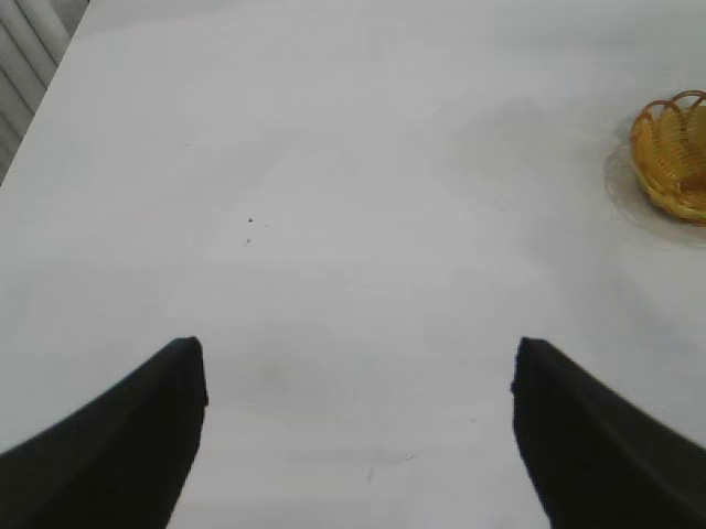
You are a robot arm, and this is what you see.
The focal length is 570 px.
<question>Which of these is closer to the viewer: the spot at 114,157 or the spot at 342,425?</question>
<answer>The spot at 342,425.</answer>
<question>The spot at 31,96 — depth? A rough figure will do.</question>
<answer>Approximately 71 cm.</answer>
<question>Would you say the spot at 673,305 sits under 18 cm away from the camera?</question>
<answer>No.</answer>
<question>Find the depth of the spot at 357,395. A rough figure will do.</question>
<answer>Approximately 36 cm.</answer>
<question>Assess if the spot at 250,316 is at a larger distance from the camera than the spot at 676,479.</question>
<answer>Yes.</answer>
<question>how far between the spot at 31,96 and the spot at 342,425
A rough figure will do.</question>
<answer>Approximately 62 cm.</answer>
